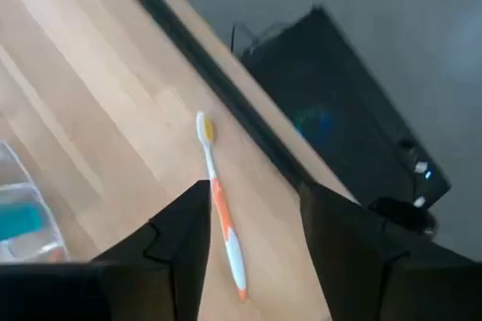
Must the jaws be moved left so they line up with the toothbrush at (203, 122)? -> Yes.
How far does the toothbrush lie from the point of view of this shot (metres)? Answer in a sentence. -> By my estimate, the toothbrush is 0.325 metres from the camera.
